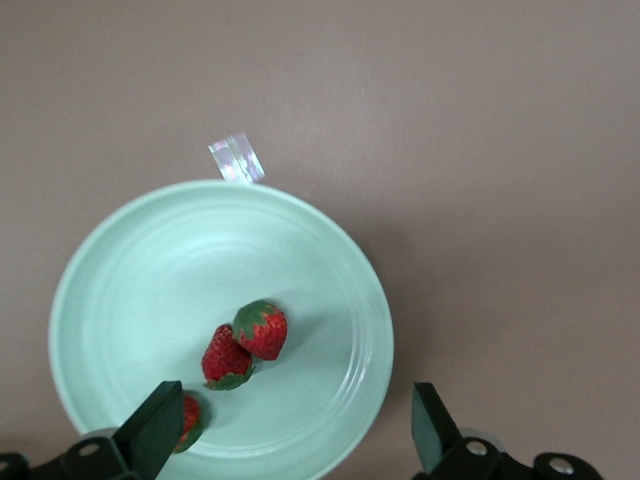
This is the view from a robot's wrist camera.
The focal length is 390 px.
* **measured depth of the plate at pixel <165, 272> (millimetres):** 239
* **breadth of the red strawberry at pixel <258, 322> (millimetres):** 33
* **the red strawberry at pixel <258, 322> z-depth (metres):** 0.227
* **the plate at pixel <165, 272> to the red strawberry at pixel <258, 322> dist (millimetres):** 67
